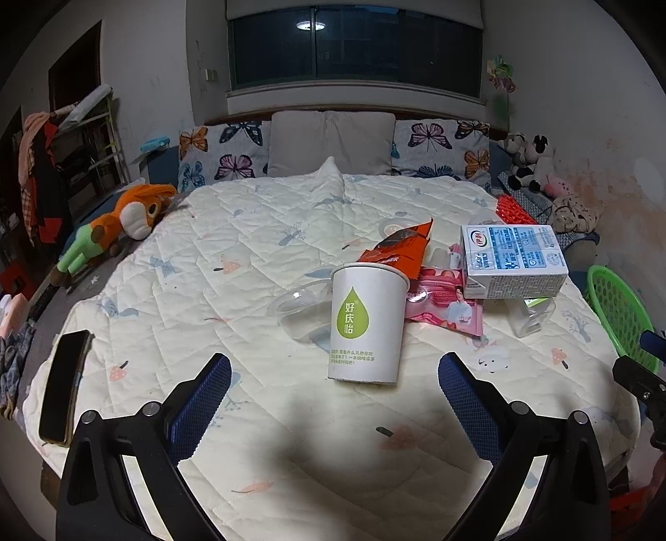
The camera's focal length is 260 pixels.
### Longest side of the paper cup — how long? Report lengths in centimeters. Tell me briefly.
I make the paper cup about 8.3 cm.

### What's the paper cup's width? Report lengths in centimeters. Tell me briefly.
Somewhere near 5.3 cm.

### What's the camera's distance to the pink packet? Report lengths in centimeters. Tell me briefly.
Roughly 22.7 cm.

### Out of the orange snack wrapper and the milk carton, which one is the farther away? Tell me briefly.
The orange snack wrapper, it's more distant.

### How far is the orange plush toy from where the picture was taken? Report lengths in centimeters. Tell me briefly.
Maybe 37.8 cm.

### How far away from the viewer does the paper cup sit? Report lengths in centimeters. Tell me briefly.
Maybe 17.6 cm.

